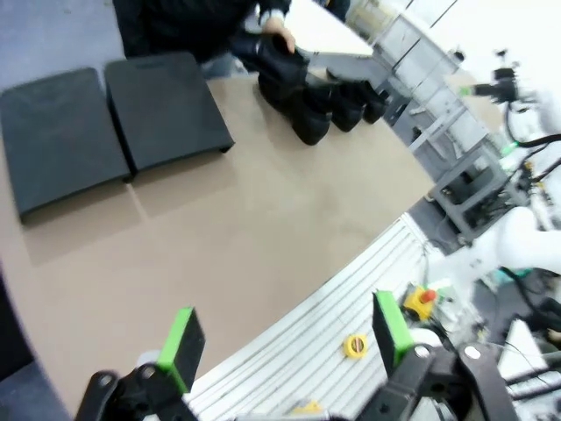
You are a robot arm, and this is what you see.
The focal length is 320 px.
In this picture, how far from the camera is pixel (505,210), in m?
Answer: 2.267 metres.
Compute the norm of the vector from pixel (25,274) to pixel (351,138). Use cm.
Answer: 90.6 centimetres.
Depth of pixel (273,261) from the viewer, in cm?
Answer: 61.5 centimetres.
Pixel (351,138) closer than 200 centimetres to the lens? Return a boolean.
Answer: True
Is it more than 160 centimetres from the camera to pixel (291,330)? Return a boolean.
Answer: False
